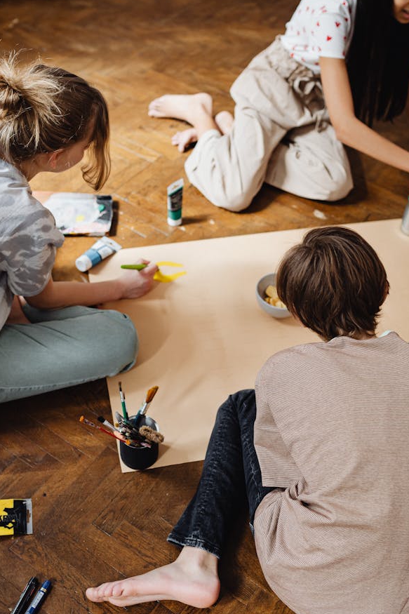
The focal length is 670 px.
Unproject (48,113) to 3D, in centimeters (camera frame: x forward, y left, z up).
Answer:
(118, 28, 34)

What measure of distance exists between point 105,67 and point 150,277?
113 centimetres

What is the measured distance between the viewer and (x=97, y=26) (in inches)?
105

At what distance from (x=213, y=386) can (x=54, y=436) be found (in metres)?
0.36

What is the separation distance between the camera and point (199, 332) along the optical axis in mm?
1607

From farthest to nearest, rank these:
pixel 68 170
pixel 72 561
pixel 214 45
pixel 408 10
pixel 214 45 > pixel 68 170 > pixel 408 10 > pixel 72 561

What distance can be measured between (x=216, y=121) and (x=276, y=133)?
0.90ft

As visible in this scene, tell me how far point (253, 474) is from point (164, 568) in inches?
9.0

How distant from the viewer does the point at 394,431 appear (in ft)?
2.93

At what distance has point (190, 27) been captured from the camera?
2671 mm

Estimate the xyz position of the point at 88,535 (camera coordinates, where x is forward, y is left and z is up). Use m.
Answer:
(1.27, 0.22, -0.43)

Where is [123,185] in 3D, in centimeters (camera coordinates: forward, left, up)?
(199, 24, 36)

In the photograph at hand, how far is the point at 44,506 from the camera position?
130cm

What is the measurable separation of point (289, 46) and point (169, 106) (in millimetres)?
465

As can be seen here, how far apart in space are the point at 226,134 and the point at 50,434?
107 centimetres

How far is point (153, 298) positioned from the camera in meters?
1.68

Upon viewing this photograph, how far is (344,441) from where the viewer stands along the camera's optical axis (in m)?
0.90

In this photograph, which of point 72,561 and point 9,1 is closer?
point 72,561

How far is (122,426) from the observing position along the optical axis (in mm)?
1257

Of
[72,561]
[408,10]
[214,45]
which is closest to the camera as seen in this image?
[72,561]

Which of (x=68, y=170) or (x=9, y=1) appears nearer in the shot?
(x=68, y=170)

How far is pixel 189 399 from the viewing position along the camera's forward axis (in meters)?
1.47
